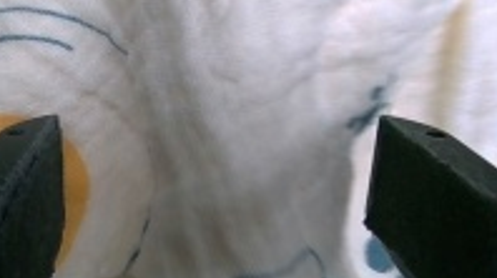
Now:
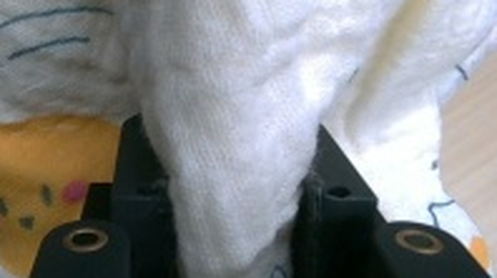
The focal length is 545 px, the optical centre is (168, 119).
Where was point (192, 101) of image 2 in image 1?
moved
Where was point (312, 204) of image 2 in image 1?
on the gripper
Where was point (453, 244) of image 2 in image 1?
on the gripper
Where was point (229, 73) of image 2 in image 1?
moved
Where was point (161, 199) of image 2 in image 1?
moved
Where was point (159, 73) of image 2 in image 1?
moved
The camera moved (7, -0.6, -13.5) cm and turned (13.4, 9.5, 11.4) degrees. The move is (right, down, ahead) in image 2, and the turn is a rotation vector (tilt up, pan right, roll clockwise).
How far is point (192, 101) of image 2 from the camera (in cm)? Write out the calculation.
Same point in image 1: it moved, so can't triangulate
Depth ≈ 7.6 cm
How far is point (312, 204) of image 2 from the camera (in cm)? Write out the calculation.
Same point in image 1: it moves with the camera, so can't triangulate
Depth ≈ 7.7 cm
